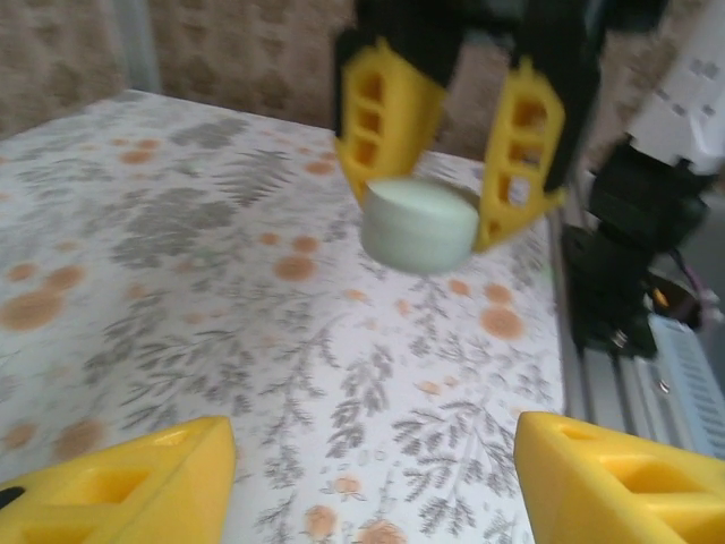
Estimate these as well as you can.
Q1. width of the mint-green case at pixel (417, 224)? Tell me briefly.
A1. Somewhere near 3.9 cm.

